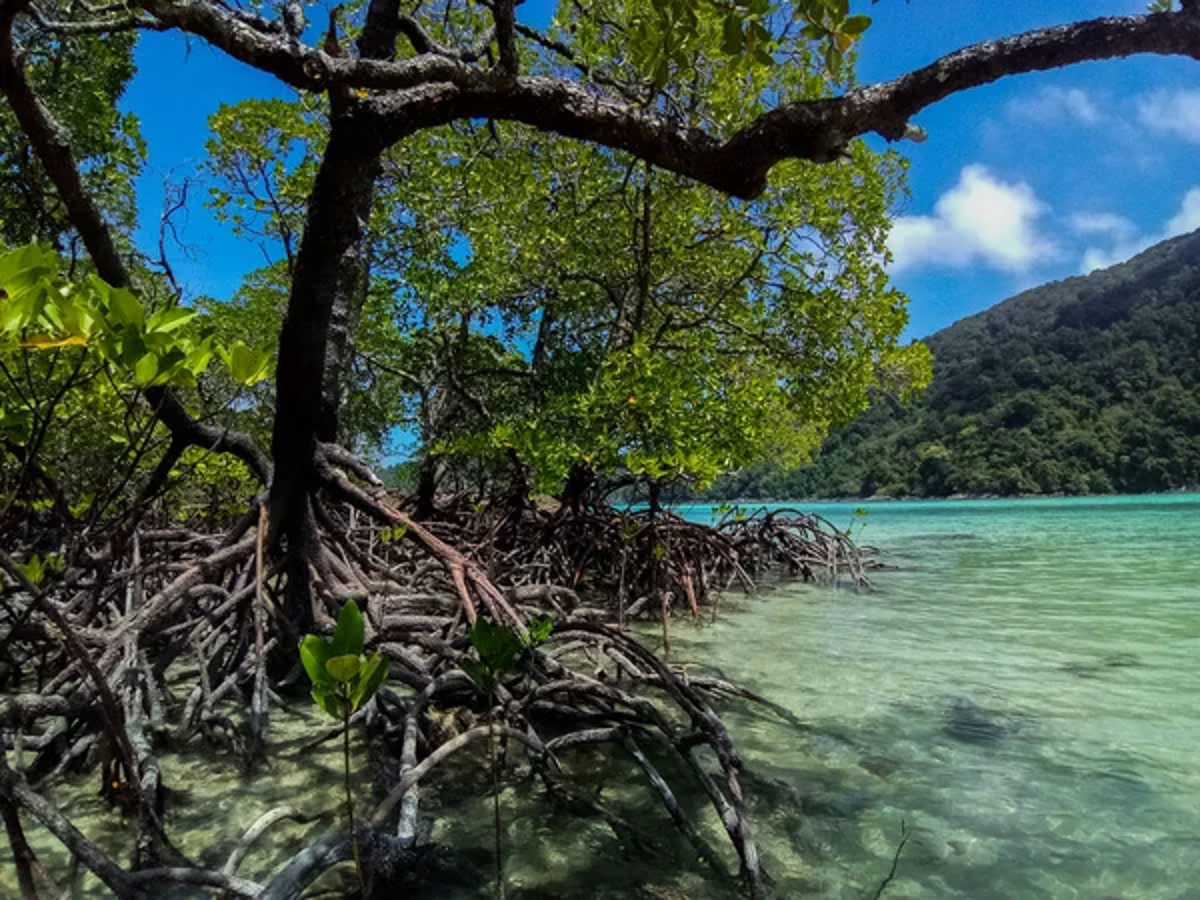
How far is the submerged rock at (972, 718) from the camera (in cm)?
344.5
